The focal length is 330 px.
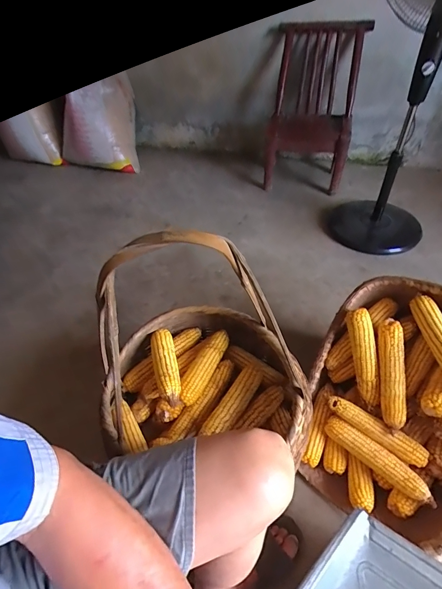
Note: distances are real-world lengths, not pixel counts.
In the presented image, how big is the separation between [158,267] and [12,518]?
3.590ft

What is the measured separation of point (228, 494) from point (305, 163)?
1559 millimetres

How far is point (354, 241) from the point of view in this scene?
132.7 centimetres

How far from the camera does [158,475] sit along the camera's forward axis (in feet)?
1.182

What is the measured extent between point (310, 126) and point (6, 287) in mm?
1461

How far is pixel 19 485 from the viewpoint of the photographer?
0.260 m

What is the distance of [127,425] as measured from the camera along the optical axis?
65.8cm

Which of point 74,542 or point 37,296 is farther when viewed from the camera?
point 37,296

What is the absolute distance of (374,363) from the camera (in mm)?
737

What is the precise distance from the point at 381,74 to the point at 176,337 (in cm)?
138.9

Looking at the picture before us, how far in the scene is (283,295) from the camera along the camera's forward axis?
3.783ft

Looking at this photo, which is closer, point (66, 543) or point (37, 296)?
point (66, 543)

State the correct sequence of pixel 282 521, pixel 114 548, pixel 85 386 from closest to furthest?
pixel 114 548 < pixel 282 521 < pixel 85 386

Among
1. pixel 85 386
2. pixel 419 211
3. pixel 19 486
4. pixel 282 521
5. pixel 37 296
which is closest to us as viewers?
pixel 19 486

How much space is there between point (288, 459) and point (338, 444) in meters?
0.454

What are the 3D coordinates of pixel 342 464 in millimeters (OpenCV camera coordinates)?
(270, 378, 743)

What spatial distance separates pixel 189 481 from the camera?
0.350 meters

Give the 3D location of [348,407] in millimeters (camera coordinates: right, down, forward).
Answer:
(282, 250, 738)

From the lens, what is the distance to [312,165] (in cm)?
161.9

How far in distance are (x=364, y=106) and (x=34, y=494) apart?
1.697 meters

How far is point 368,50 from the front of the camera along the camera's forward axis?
4.257 feet

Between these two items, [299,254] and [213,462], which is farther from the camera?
[299,254]

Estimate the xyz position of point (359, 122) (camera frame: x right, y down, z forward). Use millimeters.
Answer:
(610, -759, 1474)
